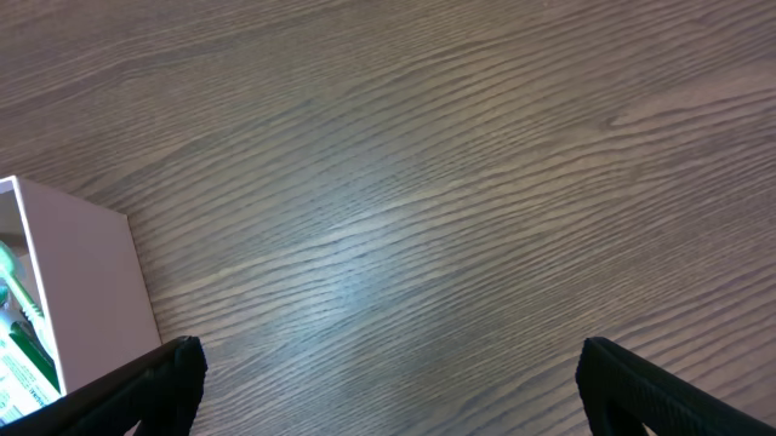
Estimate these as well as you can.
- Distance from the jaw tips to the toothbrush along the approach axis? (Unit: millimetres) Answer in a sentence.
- Measured along the approach axis, the fingertips are short of the toothbrush by 144 mm.
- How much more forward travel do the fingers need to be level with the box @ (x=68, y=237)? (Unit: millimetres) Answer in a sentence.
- Depth-wise, along the approach, the box lies in front of the fingers by 148 mm.
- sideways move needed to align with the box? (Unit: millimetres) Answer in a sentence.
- The left/right displacement of the box relative to the tool tip is 204 mm to the left.
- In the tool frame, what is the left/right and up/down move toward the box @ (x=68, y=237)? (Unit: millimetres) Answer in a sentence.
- The gripper should go 204 mm to the left and 45 mm down.
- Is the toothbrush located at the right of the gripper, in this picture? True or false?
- False
